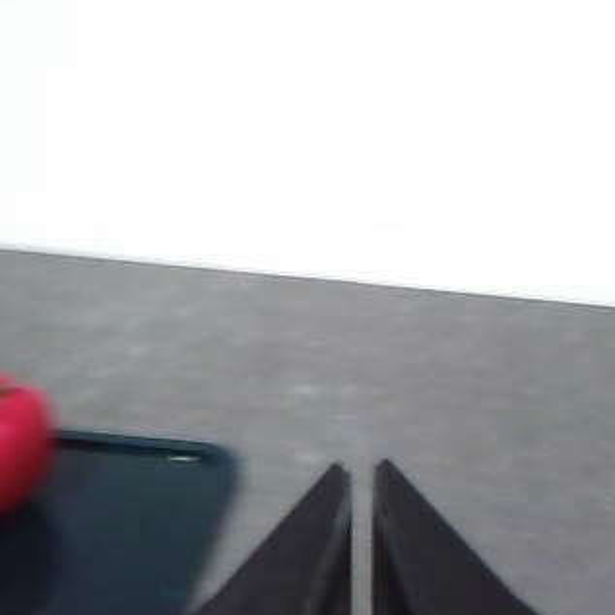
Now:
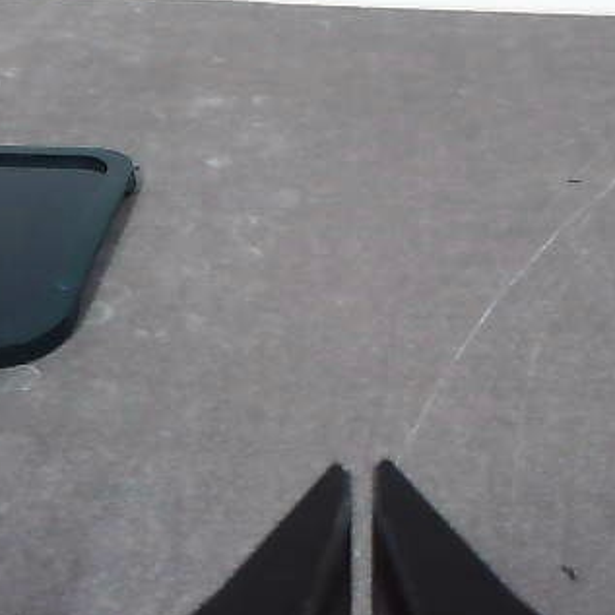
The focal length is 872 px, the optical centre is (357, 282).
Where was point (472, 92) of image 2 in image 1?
[534, 391]
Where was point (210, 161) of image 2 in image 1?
[301, 456]
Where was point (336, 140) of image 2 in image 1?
[411, 440]
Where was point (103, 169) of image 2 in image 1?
[211, 465]
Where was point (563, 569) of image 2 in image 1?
out of view
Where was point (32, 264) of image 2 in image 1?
[148, 565]
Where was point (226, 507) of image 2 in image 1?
out of view
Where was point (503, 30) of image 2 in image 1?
[566, 322]
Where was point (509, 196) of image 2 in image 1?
[563, 514]
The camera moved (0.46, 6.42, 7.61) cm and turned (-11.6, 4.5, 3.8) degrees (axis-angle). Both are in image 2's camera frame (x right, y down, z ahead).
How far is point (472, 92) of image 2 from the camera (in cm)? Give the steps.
Match in image 1: (534, 391)
Lens distortion: small
Without the rotation = (534, 391) rotated by (11.6, -4.5, -3.8) degrees = (464, 204)
Shift in y = 204 − 92 = 112 px
Pixels from centre = 204 − 282 = -78 px
Depth = (focal length × move down − pixels from centre × move ahead) ÷ shift = (872 × 6.42 − (-78) × 7.61) ÷ 112 = (5598.24 − (-593.58)) ÷ 112 = 6191.82 ÷ 112 = 55.3 cm
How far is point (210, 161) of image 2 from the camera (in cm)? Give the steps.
Match in image 1: (301, 456)
Lens distortion: small
Without the rotation = (301, 456) rotated by (11.6, -4.5, -3.8) degrees = (239, 283)
Shift in y = 283 − 161 = 122 px
Pixels from centre = 283 − 282 = 1 px
Depth = (focal length × move down − pixels from centre × move ahead) ÷ shift = (872 × 6.42 − 1 × 7.61) ÷ 122 = (5598.24 − 7.61) ÷ 122 = 5590.63 ÷ 122 = 45.8 cm
